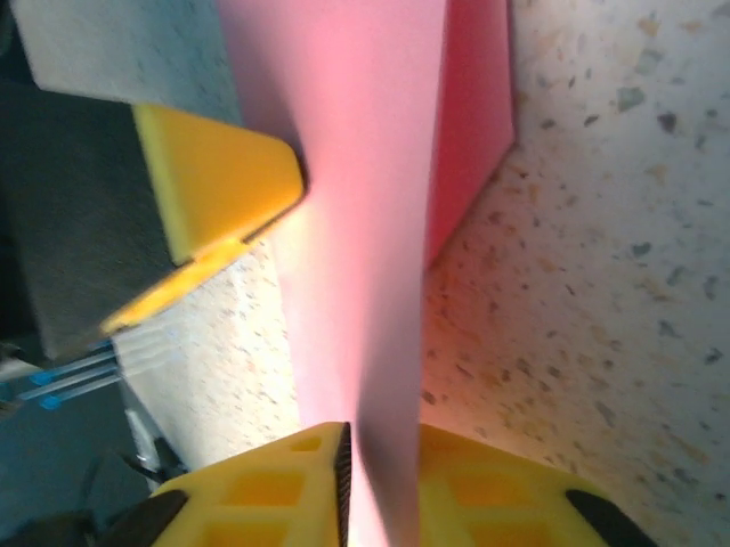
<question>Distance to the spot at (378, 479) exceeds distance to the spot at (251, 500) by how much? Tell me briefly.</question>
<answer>Around 2.1cm, I think.</answer>
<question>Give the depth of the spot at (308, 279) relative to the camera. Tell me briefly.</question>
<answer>About 13.2cm from the camera.</answer>
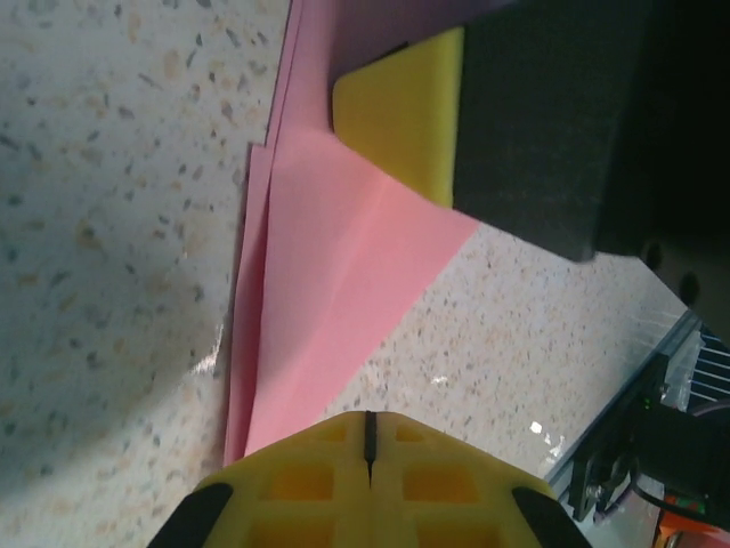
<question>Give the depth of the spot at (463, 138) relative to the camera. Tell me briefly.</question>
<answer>About 8.9cm from the camera.</answer>
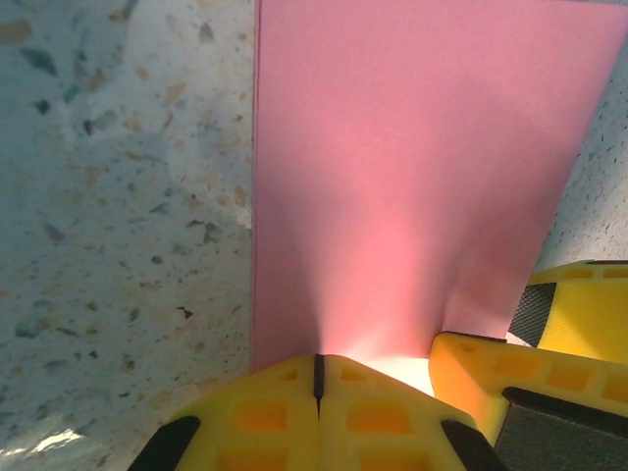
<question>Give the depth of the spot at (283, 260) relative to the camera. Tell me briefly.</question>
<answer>About 7.4cm from the camera.</answer>
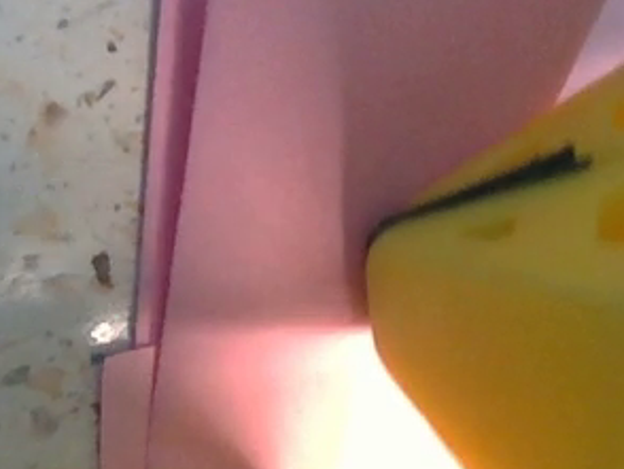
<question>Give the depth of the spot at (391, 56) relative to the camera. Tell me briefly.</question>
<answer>About 9.1cm from the camera.</answer>
